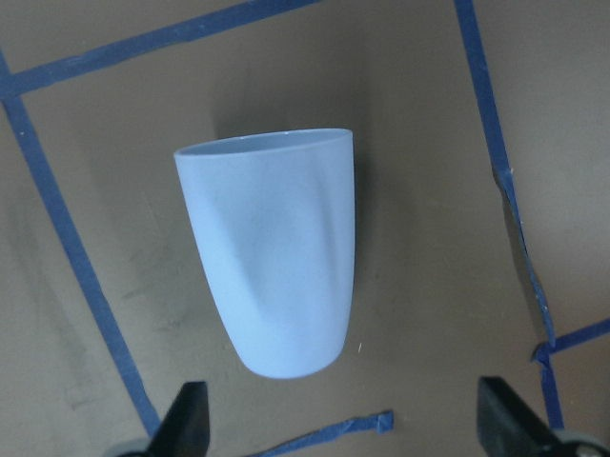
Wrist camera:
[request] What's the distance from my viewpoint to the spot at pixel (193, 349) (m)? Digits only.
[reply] 0.255
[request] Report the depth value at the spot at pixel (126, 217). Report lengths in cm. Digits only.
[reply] 23.7
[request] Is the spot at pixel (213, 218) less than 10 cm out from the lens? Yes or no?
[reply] No.
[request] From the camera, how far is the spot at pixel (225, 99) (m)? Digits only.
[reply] 0.232
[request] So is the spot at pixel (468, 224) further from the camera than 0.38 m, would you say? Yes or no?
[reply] No.
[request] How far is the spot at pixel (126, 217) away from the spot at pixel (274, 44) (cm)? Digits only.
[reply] 12.0
